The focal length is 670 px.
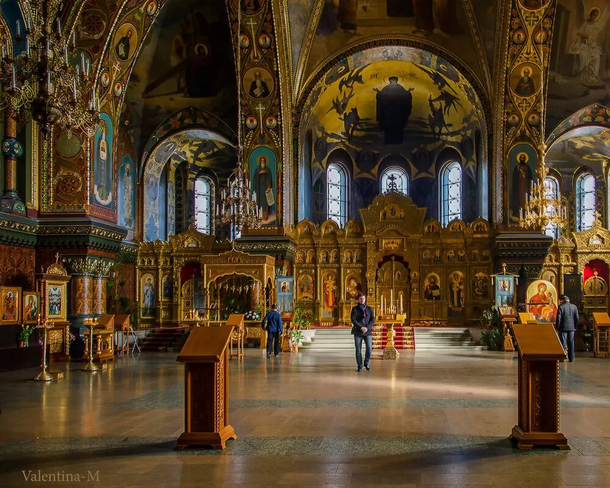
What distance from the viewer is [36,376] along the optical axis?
1184cm

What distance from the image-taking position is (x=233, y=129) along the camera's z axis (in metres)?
25.0

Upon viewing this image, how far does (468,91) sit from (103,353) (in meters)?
16.0

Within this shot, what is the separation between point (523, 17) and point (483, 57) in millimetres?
2162

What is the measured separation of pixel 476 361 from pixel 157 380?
24.0 ft

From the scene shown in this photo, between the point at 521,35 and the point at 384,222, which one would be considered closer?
the point at 521,35

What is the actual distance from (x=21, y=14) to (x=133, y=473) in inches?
505

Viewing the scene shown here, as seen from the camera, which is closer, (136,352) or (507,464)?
(507,464)

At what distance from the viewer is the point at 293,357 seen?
1644cm

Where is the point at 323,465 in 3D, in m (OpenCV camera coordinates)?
(0.15, 1.83, 5.57)

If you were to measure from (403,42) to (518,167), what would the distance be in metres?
5.76

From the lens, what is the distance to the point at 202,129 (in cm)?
2519

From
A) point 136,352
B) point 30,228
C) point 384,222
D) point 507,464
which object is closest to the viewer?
point 507,464

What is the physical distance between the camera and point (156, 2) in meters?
16.9

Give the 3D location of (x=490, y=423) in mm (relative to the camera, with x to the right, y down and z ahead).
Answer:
(2035, 1961, 7391)

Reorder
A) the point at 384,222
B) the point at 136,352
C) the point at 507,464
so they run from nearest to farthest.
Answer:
the point at 507,464
the point at 136,352
the point at 384,222

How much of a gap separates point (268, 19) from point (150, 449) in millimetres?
16281

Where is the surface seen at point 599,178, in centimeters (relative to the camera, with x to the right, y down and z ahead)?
(1212, -269, 2772)

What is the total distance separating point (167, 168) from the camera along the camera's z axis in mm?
27906

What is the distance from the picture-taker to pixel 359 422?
7477mm

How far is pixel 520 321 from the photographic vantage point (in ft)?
52.8

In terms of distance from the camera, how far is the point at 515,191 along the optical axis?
22344 millimetres

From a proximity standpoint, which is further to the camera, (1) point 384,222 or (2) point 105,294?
(1) point 384,222
